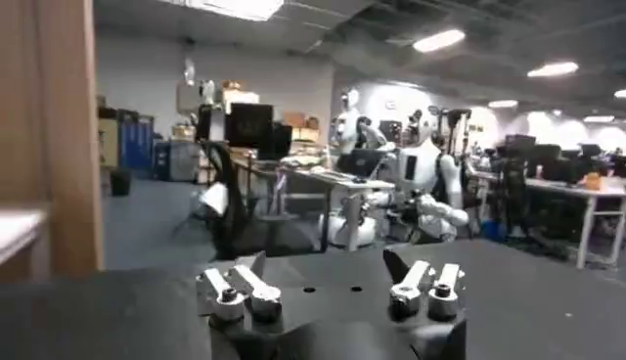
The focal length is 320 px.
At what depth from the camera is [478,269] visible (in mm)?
663

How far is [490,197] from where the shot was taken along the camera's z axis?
354.8 cm

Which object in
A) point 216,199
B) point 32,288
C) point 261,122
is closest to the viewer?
point 32,288

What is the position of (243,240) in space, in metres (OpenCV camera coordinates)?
(-0.346, 0.306, 1.654)

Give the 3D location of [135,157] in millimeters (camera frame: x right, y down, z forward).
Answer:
(-3430, -458, 6295)

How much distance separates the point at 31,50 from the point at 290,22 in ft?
20.201

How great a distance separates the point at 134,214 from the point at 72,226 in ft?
10.321

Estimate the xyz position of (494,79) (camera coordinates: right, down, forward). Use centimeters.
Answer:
(390.9, -214.2, 682.7)

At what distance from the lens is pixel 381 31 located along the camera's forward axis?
7.000 metres

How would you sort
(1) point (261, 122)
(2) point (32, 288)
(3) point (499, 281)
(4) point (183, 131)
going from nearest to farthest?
(2) point (32, 288) → (3) point (499, 281) → (1) point (261, 122) → (4) point (183, 131)

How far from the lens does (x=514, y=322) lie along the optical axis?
0.478 m

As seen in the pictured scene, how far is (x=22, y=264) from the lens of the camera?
0.936m

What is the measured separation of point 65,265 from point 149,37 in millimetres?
7043

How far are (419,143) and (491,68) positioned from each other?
19.754 feet

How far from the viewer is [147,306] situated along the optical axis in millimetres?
451

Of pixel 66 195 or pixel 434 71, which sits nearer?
pixel 66 195

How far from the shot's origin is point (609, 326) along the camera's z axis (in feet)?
1.599

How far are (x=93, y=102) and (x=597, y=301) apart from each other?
3.928ft

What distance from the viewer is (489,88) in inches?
269.85

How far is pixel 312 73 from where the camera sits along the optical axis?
743.2 centimetres

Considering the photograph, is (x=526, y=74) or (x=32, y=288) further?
(x=526, y=74)

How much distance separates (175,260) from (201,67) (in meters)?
5.493

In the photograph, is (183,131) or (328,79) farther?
(328,79)
